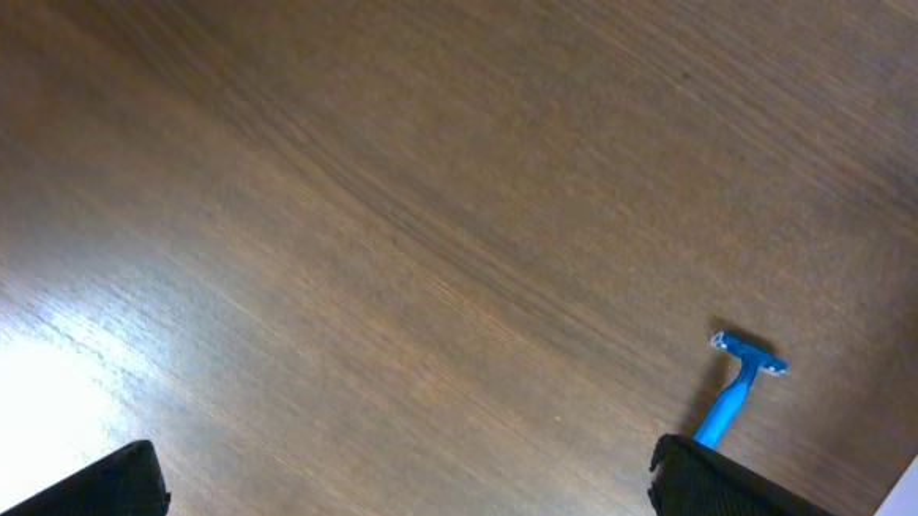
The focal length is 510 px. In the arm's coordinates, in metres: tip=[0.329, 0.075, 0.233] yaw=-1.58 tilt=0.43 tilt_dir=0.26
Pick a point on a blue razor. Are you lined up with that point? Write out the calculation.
Blue razor: pixel (757, 360)
Spot straight below the gripper: (457, 322)
Error right in the image ≈ 0.183 m
Error up in the image ≈ -0.017 m
Image right, in the arm's axes = (cos(yaw), sin(yaw)) = (cos(-1.58), sin(-1.58)) = (-0.009, -1.000)
Image up, in the arm's axes = (-sin(yaw), cos(yaw)) = (1.000, -0.009)
Move = error right × image right + error up × image up = 0.183 × (-0.009, -1.000) + (-0.017) × (1.000, -0.009) = (-0.019, -0.183) m
Target = tip + move = (0.329, 0.075) + (-0.019, -0.183) = (0.310, -0.108) m
Distance to move = √((-0.019)² + (-0.183)²) = 0.184 m
Lined up (within 0.02 m)? 0.184 ≥ 0.02, so no
